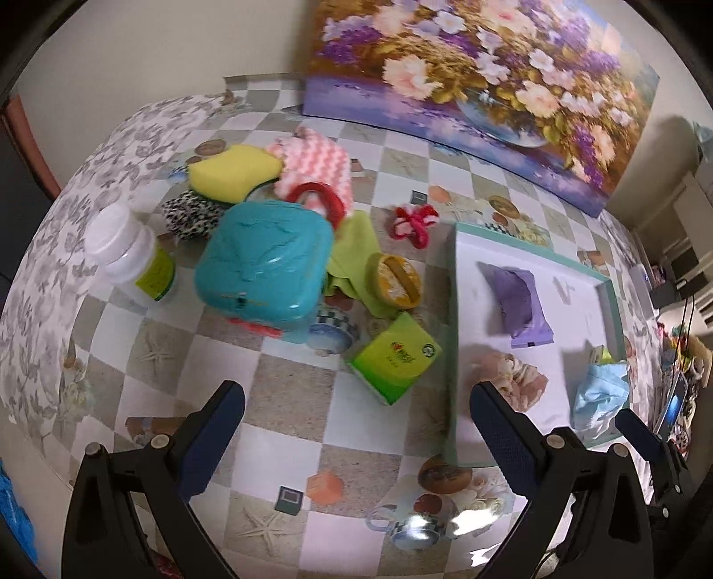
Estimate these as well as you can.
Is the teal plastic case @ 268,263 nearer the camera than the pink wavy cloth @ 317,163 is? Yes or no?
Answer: yes
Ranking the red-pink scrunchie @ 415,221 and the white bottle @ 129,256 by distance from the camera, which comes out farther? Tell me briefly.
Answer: The red-pink scrunchie sits farther back.
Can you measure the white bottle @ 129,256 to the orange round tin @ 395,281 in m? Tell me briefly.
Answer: That's roughly 0.222 m.
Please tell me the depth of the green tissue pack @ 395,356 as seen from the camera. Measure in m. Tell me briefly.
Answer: 0.207 m.
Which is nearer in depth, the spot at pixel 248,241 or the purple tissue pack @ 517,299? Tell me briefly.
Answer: The nearer one is the spot at pixel 248,241.
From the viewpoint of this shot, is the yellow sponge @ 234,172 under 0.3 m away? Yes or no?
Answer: yes
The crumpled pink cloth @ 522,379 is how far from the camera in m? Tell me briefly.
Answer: It's about 0.207 m away.
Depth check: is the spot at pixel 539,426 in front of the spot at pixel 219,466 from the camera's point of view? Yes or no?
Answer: no
